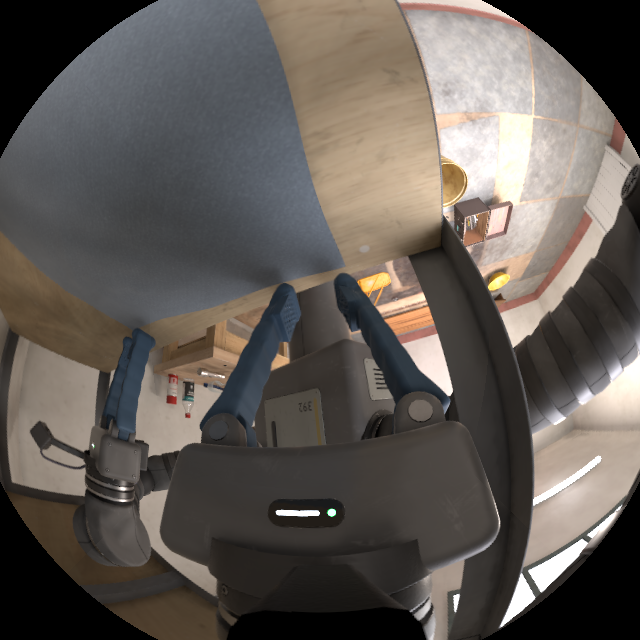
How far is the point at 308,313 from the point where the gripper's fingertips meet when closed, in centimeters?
29.6

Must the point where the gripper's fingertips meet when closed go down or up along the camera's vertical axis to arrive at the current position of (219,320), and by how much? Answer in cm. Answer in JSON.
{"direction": "down", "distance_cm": 2.0}

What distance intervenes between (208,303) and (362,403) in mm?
238

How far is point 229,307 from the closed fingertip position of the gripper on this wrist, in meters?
0.11

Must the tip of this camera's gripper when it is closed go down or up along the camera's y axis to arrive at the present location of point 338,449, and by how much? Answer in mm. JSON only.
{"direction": "down", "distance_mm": 55}

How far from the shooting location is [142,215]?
3.90 inches

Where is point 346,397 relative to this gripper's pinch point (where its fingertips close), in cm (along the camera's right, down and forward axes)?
(4.1, 13.0, 11.8)

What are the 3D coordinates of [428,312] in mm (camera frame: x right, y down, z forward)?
(1468, -101, 2672)

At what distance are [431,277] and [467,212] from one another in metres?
1.48

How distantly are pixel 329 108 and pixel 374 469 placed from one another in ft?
0.47

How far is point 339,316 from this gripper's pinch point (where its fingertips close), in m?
0.31

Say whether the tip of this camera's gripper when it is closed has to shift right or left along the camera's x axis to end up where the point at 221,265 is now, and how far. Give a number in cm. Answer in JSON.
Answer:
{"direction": "left", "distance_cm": 7.8}

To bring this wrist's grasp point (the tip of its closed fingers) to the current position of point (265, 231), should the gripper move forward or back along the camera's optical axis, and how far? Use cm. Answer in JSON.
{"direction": "back", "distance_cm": 3.7}

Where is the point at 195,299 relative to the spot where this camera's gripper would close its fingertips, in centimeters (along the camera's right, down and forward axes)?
(-12.5, -0.2, 2.1)

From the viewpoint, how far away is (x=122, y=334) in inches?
9.50

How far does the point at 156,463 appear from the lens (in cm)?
32.0

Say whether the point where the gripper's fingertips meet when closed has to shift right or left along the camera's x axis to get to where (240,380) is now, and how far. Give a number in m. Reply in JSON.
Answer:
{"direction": "left", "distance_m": 0.036}

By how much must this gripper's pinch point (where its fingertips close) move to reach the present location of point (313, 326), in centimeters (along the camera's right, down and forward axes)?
(-1.1, 3.3, 27.9)

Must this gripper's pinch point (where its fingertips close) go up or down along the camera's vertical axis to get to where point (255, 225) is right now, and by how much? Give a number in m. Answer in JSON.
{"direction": "up", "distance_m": 0.045}

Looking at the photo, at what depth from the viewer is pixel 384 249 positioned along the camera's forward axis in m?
0.17
